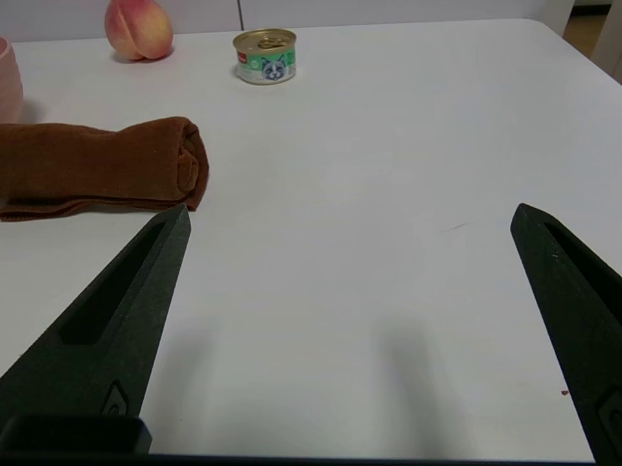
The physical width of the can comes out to 61 mm.
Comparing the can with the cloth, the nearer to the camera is the cloth.
